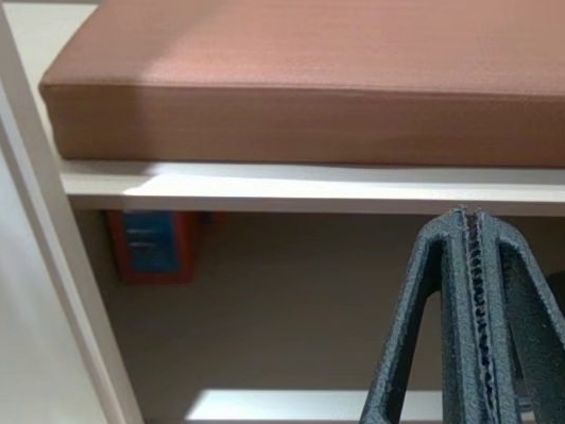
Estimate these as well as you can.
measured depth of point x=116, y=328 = 1074 mm.
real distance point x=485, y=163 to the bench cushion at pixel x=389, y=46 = 162 mm.
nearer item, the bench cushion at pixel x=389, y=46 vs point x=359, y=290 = The bench cushion at pixel x=389, y=46.
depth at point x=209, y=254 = 1192 mm.
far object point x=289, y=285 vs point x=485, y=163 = Point x=289, y=285.
